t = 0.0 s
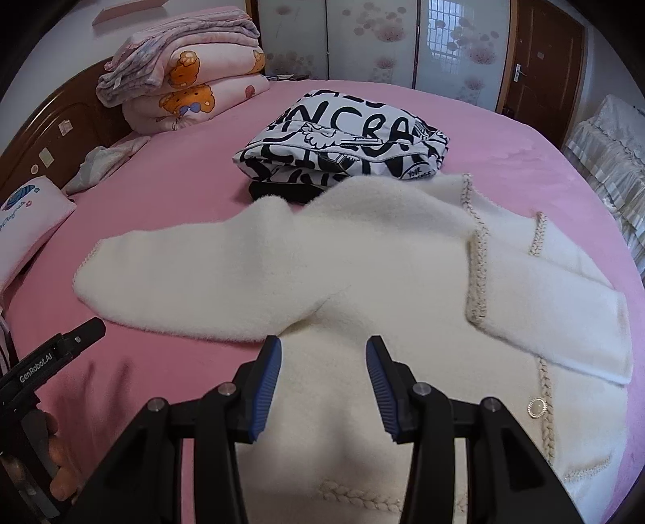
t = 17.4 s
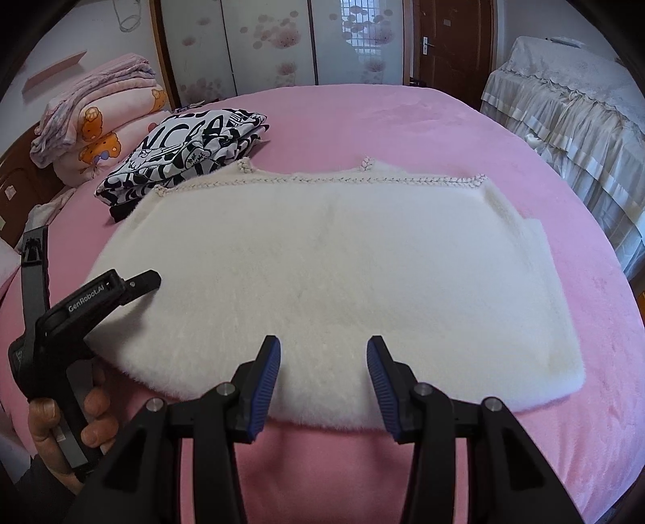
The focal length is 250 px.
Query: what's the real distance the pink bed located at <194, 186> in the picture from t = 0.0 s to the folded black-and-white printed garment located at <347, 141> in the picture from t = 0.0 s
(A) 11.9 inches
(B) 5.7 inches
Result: (A) 11.9 inches
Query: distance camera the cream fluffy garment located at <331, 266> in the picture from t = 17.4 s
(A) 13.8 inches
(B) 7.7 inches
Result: (B) 7.7 inches
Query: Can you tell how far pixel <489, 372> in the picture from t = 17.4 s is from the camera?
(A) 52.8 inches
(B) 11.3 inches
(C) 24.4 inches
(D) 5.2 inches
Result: (D) 5.2 inches
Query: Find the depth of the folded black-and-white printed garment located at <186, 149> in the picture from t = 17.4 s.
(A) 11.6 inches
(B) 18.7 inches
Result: (A) 11.6 inches
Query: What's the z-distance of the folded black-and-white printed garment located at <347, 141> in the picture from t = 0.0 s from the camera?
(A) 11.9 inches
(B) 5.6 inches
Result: (A) 11.9 inches
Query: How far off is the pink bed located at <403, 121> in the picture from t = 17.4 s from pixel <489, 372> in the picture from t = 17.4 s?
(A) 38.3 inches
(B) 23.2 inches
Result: (B) 23.2 inches
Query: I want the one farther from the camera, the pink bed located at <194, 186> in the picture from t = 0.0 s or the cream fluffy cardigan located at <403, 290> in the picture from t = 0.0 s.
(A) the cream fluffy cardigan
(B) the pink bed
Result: (B) the pink bed
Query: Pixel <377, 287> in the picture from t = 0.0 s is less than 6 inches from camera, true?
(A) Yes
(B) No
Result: (B) No
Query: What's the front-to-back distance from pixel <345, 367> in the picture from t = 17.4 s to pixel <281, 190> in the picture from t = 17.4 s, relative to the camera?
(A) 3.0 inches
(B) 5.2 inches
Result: (B) 5.2 inches
